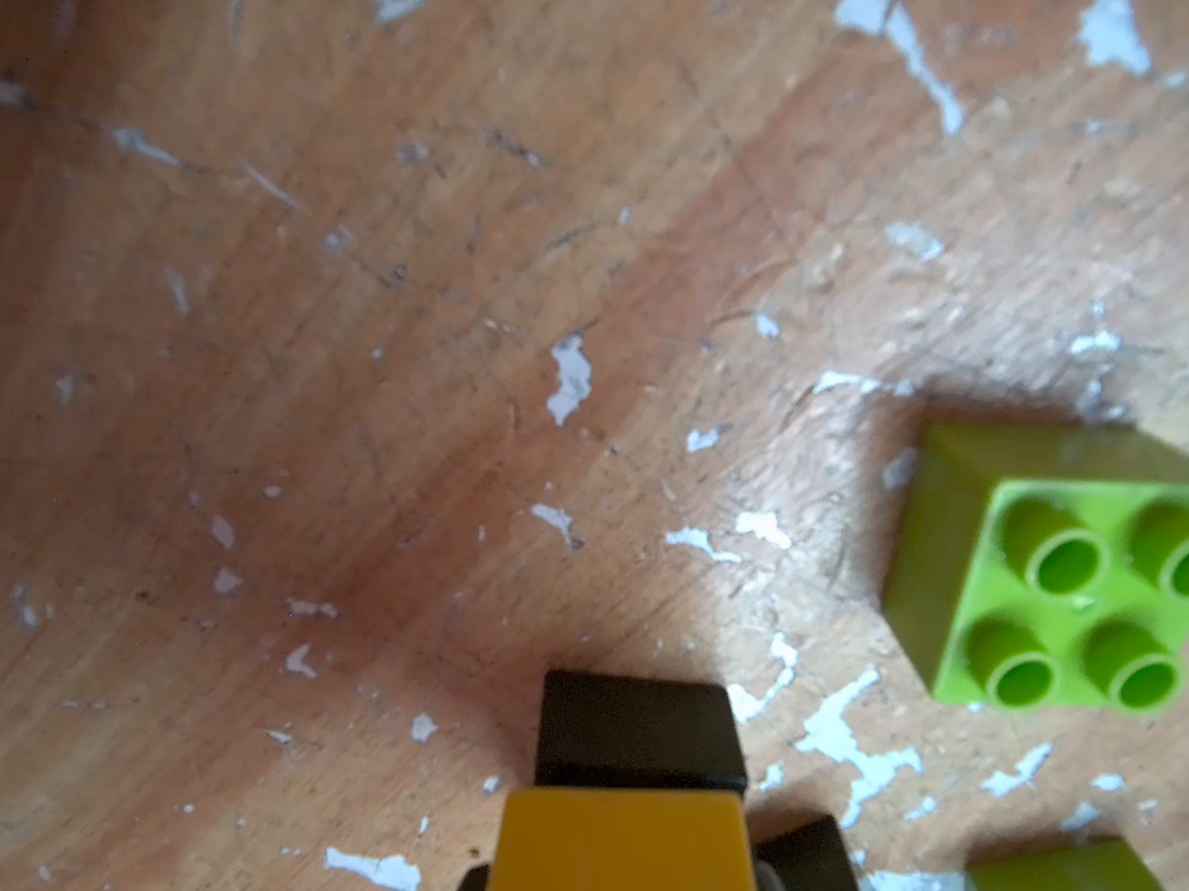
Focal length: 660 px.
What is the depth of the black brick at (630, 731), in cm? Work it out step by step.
True size ~ 3.1 cm
Opposite edges: (540, 728), (738, 736)
Apparent size = sqrt((738 - 540)**2 + (736 - 728)**2) = 198 px
Depth = focal length * true size / apparent size = 660 * 3.1 / 198 = 10.3 cm
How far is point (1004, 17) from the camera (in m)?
0.073
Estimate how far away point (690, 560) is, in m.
0.102
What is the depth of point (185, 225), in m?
0.080
